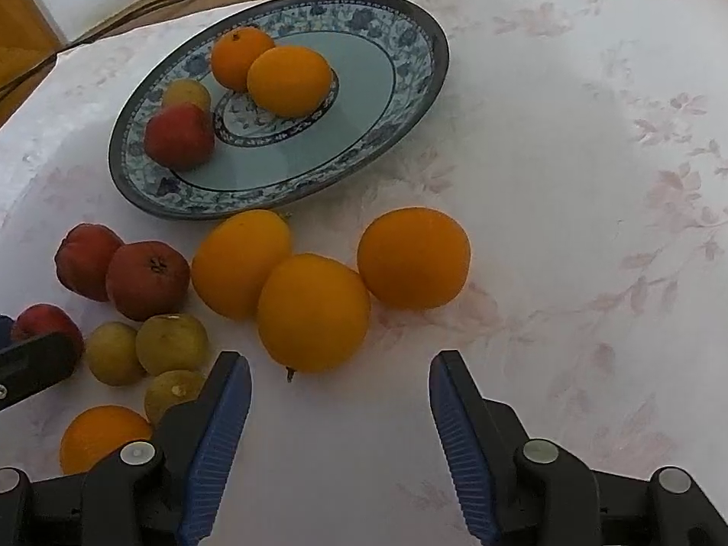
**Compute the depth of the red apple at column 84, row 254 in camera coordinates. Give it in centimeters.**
16.4 cm.

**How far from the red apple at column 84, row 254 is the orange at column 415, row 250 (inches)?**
4.9 in.

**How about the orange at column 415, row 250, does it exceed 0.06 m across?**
No.

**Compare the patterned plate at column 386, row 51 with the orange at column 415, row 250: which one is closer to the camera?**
The orange.

